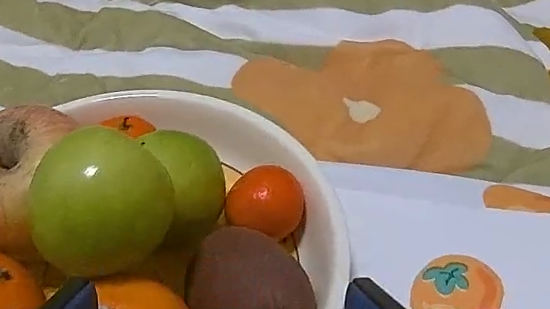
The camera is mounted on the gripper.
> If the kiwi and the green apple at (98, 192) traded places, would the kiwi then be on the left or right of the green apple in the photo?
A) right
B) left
B
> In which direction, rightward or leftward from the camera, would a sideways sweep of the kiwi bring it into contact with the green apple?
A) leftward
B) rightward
A
